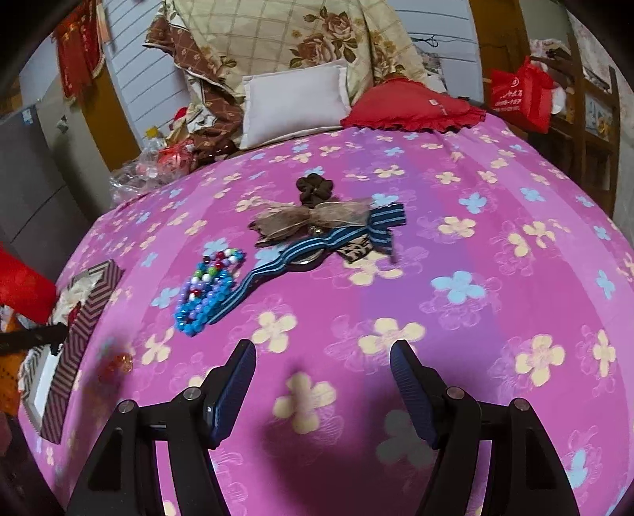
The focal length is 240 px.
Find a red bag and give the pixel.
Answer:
(519, 95)

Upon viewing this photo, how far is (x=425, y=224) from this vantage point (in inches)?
9.29

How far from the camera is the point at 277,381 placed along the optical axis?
161 mm

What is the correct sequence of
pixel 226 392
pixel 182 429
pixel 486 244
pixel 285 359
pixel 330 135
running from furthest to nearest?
pixel 330 135, pixel 486 244, pixel 285 359, pixel 226 392, pixel 182 429

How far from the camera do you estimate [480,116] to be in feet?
1.358

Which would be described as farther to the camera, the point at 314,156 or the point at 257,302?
the point at 314,156

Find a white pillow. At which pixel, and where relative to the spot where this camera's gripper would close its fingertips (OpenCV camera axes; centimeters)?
[295, 103], offset (-8.6, -66.0, 56.1)

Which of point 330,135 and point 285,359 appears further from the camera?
point 330,135

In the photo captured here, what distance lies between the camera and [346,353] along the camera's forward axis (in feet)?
0.541

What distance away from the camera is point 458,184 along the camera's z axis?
276 millimetres

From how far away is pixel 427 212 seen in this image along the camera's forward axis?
24.9 cm

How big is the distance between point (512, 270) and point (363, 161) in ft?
0.991

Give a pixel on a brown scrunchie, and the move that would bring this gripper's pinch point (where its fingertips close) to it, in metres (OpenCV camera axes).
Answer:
(314, 188), offset (-0.007, -0.146, 0.146)

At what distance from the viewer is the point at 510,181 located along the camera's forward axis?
261 mm

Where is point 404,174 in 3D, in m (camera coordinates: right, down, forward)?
(0.126, -0.159, 0.321)

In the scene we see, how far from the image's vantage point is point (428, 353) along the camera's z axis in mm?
150

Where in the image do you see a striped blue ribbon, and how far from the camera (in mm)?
(317, 246), 228 mm

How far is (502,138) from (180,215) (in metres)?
0.720

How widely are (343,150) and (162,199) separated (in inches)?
19.91

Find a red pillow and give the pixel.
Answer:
(412,108)

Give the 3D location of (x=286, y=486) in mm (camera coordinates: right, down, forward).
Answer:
(-20, 125, 109)

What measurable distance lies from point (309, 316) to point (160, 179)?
942 mm

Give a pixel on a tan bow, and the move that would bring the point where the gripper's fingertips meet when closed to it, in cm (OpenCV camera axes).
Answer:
(309, 218), offset (-1.1, -10.1, 11.6)
